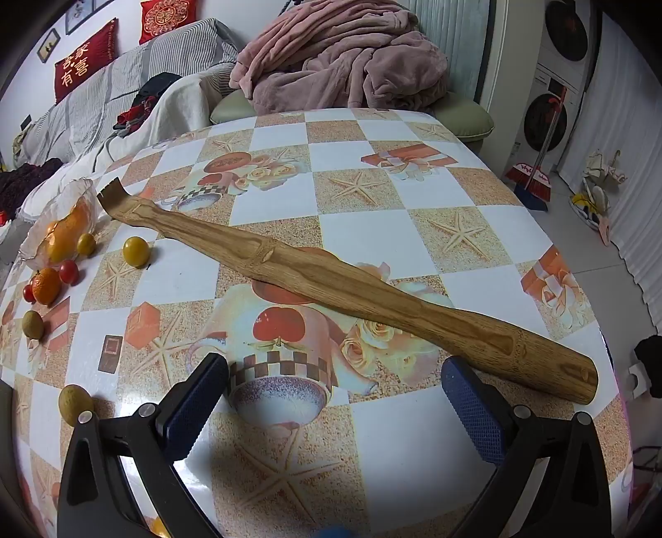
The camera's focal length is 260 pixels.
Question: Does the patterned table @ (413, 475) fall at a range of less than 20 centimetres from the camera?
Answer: Yes

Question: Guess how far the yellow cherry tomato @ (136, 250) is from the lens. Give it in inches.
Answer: 5.6 inches

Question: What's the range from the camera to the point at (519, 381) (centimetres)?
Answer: 9.9 centimetres

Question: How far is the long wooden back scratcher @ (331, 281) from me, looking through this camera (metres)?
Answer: 0.130 metres

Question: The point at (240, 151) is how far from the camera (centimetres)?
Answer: 24.4 centimetres

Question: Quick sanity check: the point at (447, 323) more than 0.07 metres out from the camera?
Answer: Yes

